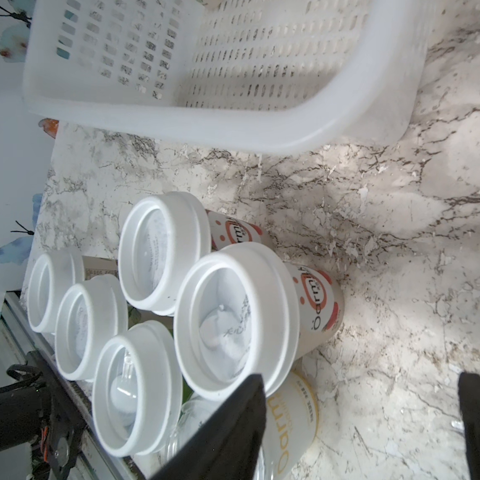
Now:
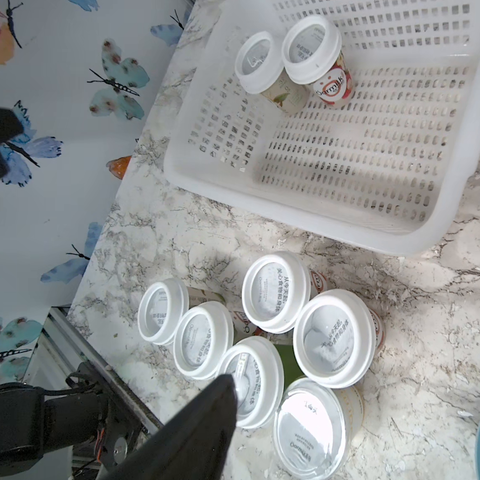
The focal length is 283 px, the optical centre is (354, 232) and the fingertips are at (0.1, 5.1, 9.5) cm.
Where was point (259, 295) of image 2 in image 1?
[149, 261]
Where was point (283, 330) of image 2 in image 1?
[175, 312]
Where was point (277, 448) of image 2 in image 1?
out of view
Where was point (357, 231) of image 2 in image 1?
[251, 120]
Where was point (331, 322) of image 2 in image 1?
[239, 295]
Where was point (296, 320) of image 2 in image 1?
[180, 294]
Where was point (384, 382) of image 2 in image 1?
[343, 376]
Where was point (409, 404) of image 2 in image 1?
[379, 408]
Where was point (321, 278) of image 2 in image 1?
[250, 231]
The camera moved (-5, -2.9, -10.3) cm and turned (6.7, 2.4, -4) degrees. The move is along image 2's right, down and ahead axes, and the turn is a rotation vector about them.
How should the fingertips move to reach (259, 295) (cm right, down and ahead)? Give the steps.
Same point in image 1: (149, 261)
Lens distortion: small
Corrected for the turn = (149, 261) rotated by (-6.7, -2.4, 4) degrees = (124, 281)
Shift in x = 124 - 259 = -135 px
Pixels from centre = 124 - 354 = -230 px
Depth = (focal length · move right - pixels from centre · move ahead) / shift = (283 · (-5) - (-230) · (-10.3)) / (-135) = (-1415 - 2369) / (-135) = -3784 / (-135) = 28.0 cm
Right of the camera ≈ -9.5 cm
Down from the camera ≈ 5.9 cm
Offset = (right, down, depth) - fingertips = (-9.5, 5.9, 28.0) - (0.1, 5.1, 9.5) = (-9.6, 0.8, 18.5) cm
Between the fingers? no
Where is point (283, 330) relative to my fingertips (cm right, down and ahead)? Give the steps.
Same point in image 1: (175, 312)
Lens distortion: small
Corrected for the turn = (175, 312) rotated by (-6.7, -2.4, 4) degrees = (144, 338)
Shift in x = 144 - 283 = -139 px
Pixels from centre = 144 - 354 = -210 px
Depth = (focal length · move right - pixels from centre · move ahead) / shift = (283 · (-5) - (-210) · (-10.3)) / (-139) = (-1415 - 2163) / (-139) = -3578 / (-139) = 25.7 cm
Right of the camera ≈ -6.5 cm
Down from the camera ≈ 8.4 cm
Offset = (right, down, depth) - fingertips = (-6.5, 8.4, 25.7) - (0.1, 5.1, 9.5) = (-6.6, 3.3, 16.2) cm
Between the fingers? no
